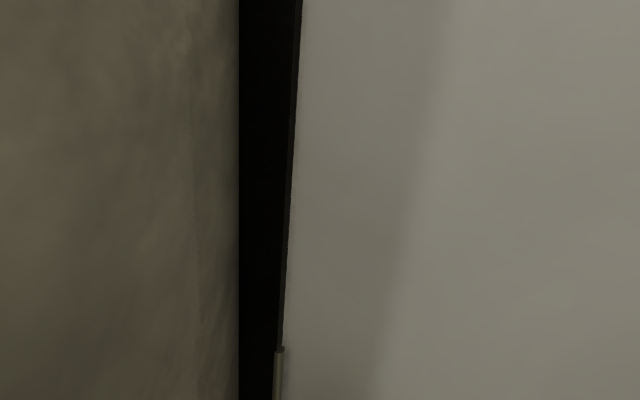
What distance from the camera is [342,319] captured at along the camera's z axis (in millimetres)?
258

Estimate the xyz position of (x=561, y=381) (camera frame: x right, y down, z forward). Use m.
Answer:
(0.228, 0.171, 0.241)

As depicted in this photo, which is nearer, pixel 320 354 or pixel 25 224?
pixel 25 224

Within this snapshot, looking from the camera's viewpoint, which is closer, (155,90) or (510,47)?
(155,90)

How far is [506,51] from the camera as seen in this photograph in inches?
7.05

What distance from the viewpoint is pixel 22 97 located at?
0.076 m

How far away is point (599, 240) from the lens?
203 mm

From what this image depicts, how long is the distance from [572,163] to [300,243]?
0.225 metres

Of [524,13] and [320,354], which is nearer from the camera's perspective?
[524,13]

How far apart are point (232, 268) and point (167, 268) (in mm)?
93

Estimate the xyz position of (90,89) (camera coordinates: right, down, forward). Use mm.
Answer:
(-85, -41, 95)

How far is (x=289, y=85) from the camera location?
19.8 cm

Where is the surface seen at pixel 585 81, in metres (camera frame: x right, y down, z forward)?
(0.184, -0.082, 0.177)

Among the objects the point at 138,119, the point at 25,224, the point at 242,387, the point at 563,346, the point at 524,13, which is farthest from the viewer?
the point at 242,387

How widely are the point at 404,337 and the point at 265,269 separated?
0.153 metres

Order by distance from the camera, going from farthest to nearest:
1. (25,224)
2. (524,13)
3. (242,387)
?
(242,387)
(524,13)
(25,224)

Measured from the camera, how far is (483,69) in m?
0.184

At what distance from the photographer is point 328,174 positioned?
0.221m

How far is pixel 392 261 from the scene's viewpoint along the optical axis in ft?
0.766

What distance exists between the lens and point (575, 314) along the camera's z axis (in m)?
0.222

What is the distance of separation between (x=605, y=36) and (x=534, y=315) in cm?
21.9

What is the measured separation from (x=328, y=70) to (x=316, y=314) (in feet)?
0.744

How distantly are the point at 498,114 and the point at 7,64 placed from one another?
0.252m
